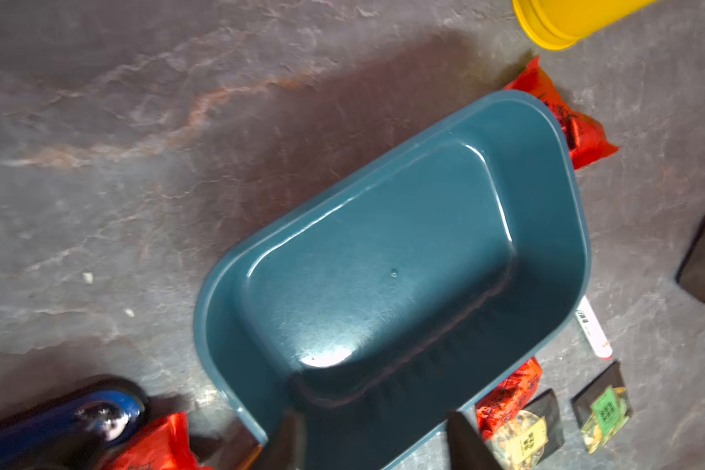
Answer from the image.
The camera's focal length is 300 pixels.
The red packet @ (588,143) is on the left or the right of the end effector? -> right
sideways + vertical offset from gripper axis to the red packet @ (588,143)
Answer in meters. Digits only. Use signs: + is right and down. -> 0.161, -0.062
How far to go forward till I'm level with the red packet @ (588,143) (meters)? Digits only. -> 0.172
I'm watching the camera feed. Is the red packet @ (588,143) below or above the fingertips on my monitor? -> above
